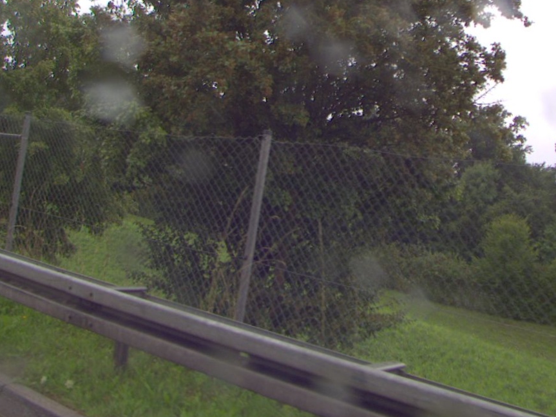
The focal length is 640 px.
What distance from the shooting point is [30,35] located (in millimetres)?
20124

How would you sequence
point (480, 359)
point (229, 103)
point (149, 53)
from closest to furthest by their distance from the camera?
point (149, 53) → point (229, 103) → point (480, 359)

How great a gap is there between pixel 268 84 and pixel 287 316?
13.1 feet

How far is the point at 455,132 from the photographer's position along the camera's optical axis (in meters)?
10.2

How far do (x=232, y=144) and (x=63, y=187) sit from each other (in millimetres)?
14153

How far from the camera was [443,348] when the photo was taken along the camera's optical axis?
31.8 metres

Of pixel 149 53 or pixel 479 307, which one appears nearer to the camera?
pixel 149 53

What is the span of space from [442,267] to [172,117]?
122ft

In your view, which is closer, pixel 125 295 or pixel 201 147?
pixel 201 147

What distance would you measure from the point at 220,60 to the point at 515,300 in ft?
122

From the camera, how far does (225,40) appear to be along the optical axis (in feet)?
24.5

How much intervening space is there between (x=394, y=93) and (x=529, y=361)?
2469cm

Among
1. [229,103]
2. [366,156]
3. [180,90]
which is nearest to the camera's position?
[180,90]

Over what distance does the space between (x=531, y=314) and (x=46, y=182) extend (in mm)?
30904

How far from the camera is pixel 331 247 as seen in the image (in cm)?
1020

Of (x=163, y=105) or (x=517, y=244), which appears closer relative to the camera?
(x=163, y=105)

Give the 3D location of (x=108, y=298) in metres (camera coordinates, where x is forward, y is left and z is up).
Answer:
(40.60, 10.64, -5.46)

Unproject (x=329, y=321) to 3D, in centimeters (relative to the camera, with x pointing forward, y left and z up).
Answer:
(995, -82, -171)

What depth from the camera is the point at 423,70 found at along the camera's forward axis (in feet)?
28.8

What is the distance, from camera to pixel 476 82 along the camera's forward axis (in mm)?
8988

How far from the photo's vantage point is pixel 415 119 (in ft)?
32.9

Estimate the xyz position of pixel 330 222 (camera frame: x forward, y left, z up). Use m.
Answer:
(10.63, -0.89, -0.23)

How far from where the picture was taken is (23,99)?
20.2 meters
